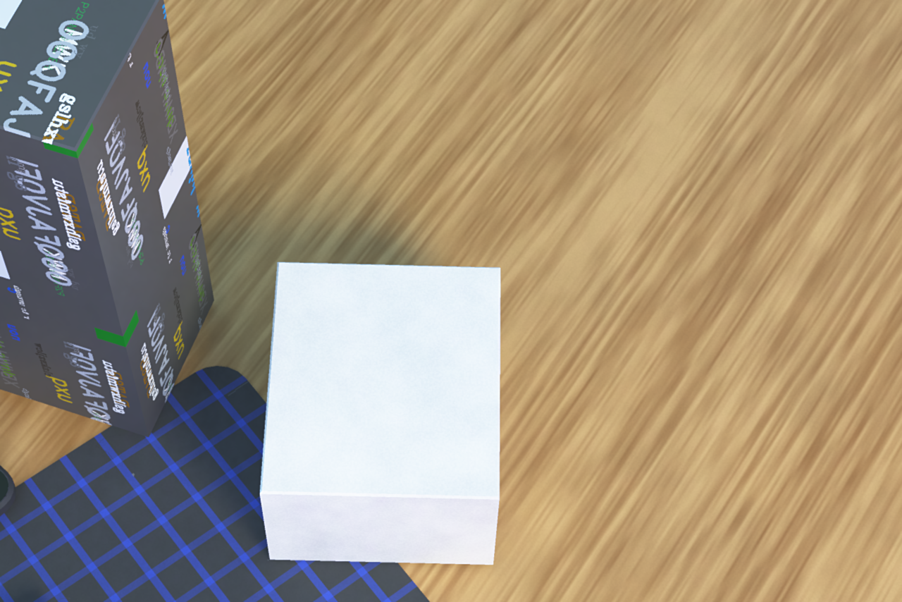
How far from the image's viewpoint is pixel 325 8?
932 mm

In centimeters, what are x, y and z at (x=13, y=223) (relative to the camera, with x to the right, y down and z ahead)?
(-15.8, -2.8, 68.9)

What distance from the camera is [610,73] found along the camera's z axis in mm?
915

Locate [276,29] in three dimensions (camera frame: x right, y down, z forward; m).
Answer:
(-0.084, -0.131, 0.925)

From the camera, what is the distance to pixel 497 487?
730 mm

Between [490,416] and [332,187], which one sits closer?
[490,416]

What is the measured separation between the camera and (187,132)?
2.927 feet

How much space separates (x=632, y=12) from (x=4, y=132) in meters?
0.39

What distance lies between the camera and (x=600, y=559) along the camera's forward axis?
78.5cm

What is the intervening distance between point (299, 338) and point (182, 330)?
7.2cm

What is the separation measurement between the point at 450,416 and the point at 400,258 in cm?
13.2

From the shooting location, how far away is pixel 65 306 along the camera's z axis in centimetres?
73.1

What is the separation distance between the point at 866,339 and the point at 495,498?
0.685 feet

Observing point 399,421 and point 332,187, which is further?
point 332,187

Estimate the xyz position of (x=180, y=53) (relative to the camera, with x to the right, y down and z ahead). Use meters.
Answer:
(-0.130, -0.118, 0.916)

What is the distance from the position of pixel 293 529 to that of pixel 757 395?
8.36 inches

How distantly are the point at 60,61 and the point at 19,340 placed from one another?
160 mm

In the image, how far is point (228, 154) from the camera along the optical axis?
0.89m

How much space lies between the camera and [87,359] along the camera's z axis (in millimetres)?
764

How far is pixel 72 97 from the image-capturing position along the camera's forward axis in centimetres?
64.2
